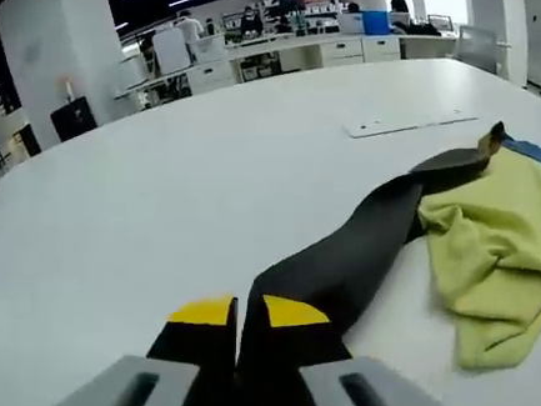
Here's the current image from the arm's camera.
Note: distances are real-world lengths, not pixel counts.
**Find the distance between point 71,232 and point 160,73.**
198.0 centimeters

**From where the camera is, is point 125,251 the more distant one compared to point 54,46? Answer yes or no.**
no

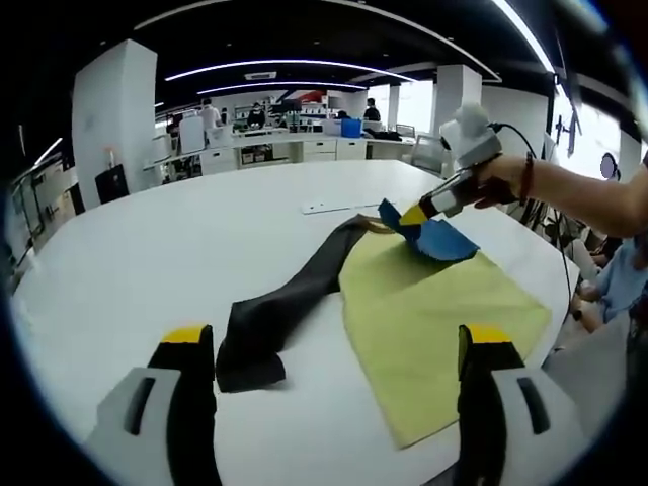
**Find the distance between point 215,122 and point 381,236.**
394.4 centimeters

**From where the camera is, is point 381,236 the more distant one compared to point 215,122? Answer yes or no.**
no

